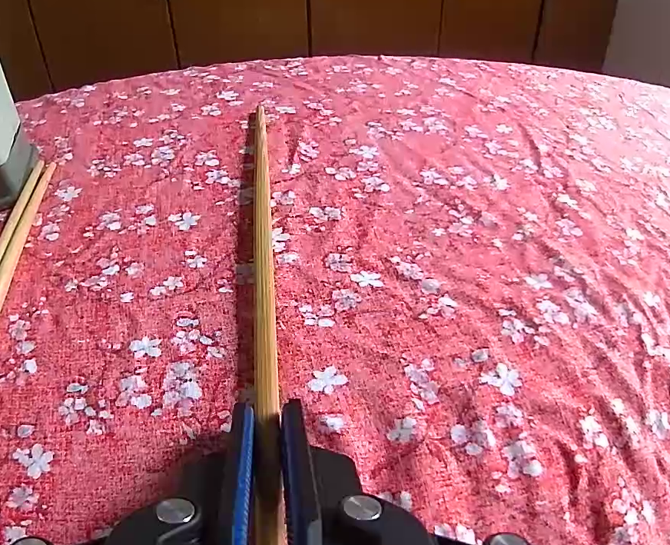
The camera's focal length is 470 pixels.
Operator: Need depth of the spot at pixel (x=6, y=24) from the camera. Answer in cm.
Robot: 94.2 centimeters
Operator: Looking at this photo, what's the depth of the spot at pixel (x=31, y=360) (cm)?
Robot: 13.6 centimeters
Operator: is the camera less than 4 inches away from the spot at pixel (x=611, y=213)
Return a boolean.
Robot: False
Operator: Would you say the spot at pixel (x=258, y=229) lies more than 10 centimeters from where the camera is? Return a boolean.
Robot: True
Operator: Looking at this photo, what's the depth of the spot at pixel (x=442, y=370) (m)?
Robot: 0.144 meters
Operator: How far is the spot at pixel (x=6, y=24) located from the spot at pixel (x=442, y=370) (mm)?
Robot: 1411 millimeters
